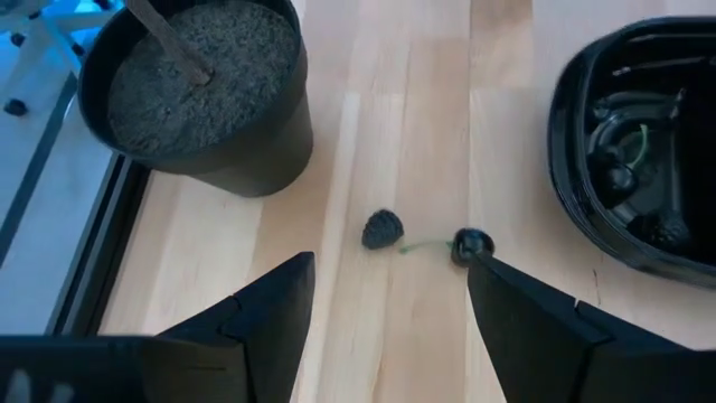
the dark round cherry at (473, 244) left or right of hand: right
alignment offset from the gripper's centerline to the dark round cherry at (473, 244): 5.4 cm right, then 3.7 cm down
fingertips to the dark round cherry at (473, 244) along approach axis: 9.1 cm
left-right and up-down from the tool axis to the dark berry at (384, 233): 0.4 cm right, then 3.7 cm down
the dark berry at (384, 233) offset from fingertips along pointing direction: 10.7 cm
